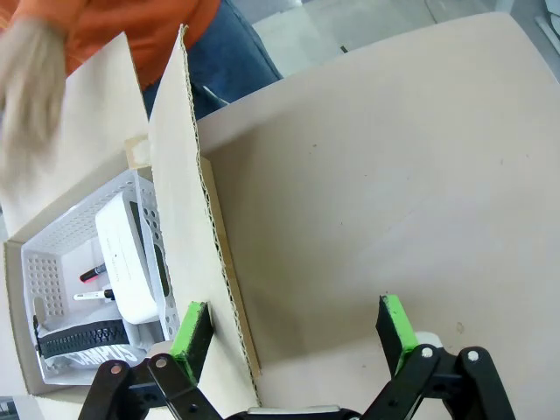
Query: Estimate how far the white block at <123, 263> lies from the bench at <394, 175> in the physical scene.
Result: 0.286 metres
Query: What is the distance between the camera and the box at <88, 122>?
Result: 0.288 metres
Query: quick check: the white perforated tray at <52, 280> or the spot at <538, 338> closer to cam?
Result: The spot at <538, 338>
Query: How far does the white perforated tray at <52, 280> sit from the box at <88, 122>?
Result: 0.286 metres
Query: How far does the camera sit from the white block at <123, 263>?
Result: 0.301 metres
